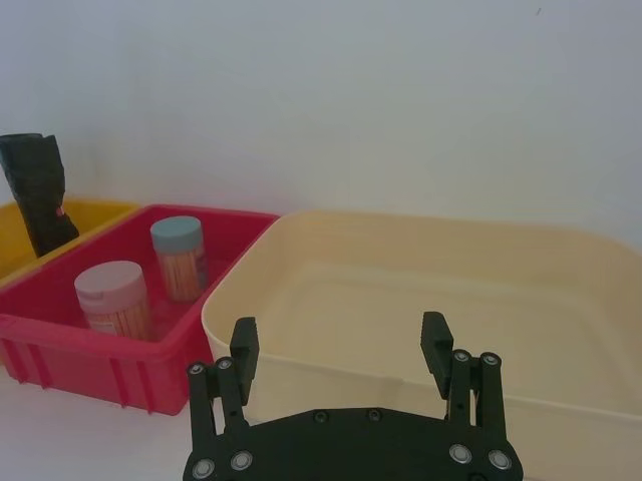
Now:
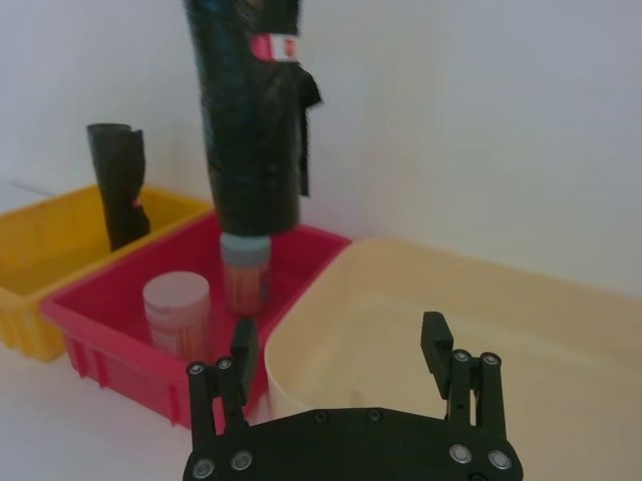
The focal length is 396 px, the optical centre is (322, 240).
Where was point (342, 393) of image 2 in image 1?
[287, 351]
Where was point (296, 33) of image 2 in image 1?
moved
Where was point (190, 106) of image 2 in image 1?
[103, 110]
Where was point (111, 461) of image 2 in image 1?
[63, 449]
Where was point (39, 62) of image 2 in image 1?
out of view
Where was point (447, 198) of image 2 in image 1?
[362, 164]
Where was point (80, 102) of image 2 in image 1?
out of view
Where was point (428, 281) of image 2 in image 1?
[357, 242]
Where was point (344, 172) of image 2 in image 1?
[265, 154]
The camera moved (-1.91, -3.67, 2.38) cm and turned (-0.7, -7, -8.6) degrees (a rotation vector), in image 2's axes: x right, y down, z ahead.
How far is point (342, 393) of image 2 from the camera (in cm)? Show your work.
Same point in image 1: (287, 351)
Lens distortion: small
Without the rotation = (287, 351) rotated by (0.7, 7, 8.6) degrees = (320, 342)
Disparity in y = 342 - 393 = -51 px
Pixels from centre = 342 - 240 = 102 px
Depth = (focal length * move down - pixels from centre * move ahead) / disparity = (396 * (-3.67) - 102 * 2.38) / (-51) = (-1453.32 - 242.76) / (-51) = -1696.08 / (-51) = 33.3 cm
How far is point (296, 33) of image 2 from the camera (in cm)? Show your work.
Same point in image 1: it moved, so can't triangulate
Depth by eye ≈ 18.4 cm
